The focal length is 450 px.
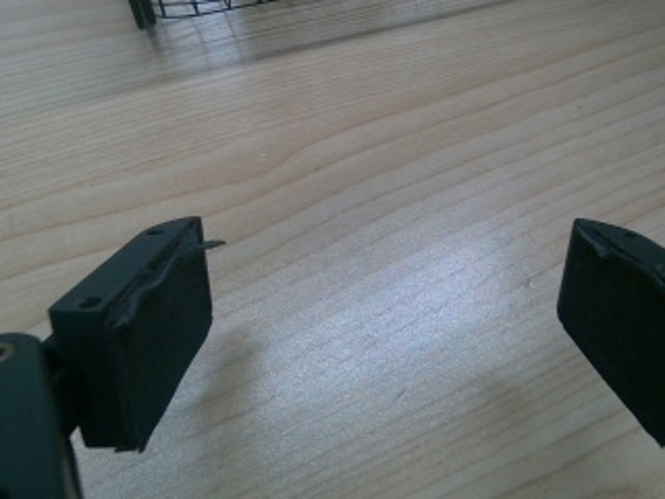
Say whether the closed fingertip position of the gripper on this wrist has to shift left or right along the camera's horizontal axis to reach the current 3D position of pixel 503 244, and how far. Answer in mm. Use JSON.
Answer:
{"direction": "right", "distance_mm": 37}

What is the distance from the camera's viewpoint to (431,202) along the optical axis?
144mm

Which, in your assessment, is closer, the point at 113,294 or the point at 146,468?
the point at 113,294

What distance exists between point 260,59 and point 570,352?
0.151 meters

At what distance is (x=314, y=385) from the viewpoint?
115 millimetres

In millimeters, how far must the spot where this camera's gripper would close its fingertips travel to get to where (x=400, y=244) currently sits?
26

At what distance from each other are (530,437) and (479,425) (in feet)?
0.042

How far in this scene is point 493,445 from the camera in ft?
0.351

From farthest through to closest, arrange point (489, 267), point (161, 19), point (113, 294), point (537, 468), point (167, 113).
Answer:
point (161, 19), point (167, 113), point (489, 267), point (537, 468), point (113, 294)

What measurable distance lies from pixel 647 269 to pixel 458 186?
7.9cm

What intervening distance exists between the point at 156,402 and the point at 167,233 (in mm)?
32

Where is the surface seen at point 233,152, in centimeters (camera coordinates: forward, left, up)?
(15.4, 3.3, 3.3)

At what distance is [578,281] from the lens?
92mm

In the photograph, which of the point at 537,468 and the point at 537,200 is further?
the point at 537,200

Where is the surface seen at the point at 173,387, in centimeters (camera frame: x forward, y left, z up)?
(8.7, 3.0, -2.6)

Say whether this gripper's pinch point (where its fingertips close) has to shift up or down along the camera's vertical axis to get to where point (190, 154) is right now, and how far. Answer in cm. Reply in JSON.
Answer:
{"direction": "up", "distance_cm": 3.9}

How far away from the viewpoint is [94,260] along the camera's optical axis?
5.24 inches

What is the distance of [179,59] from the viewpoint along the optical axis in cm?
17.8

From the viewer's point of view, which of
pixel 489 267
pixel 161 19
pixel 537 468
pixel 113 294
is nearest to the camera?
pixel 113 294

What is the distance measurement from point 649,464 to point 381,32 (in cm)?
17.6

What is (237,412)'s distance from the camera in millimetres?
111

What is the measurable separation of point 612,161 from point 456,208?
2.50 inches

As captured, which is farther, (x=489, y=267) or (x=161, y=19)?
(x=161, y=19)

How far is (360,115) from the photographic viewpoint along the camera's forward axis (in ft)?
0.538

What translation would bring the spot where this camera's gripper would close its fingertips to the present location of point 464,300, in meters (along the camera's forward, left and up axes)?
(0.014, -0.022, -0.007)

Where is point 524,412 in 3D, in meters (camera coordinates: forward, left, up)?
(0.111, -0.049, -0.041)

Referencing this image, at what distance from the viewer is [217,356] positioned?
0.119 meters
